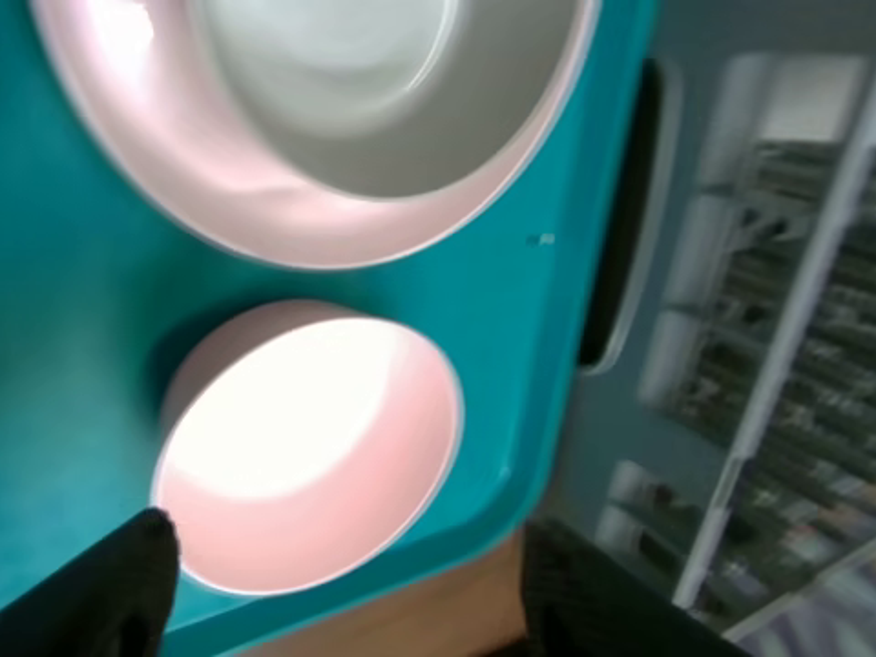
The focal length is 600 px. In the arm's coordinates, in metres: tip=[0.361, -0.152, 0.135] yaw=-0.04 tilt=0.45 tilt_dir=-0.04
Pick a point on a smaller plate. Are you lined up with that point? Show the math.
Smaller plate: at (316, 448)
Where the gripper would land: (176, 265)
Gap right in the image ≈ 0.053 m
Gap up in the image ≈ -0.095 m
Image right, in the arm's axes = (cos(yaw), sin(yaw)) = (cos(-0.04), sin(-0.04)) = (0.999, -0.040)
Image up, in the arm's axes = (-sin(yaw), cos(yaw)) = (0.040, 0.999)
Move = gap right × image right + gap up × image up = 0.053 × (0.999, -0.040) + (-0.095) × (0.040, 0.999) = (0.049, -0.097) m
New position = tip + move = (0.361, -0.152) + (0.049, -0.097) = (0.410, -0.249) m
Distance to move = √(0.049² + (-0.097)²) = 0.109 m
Lined up (within 0.02 m)? 0.109 ≥ 0.02, so no
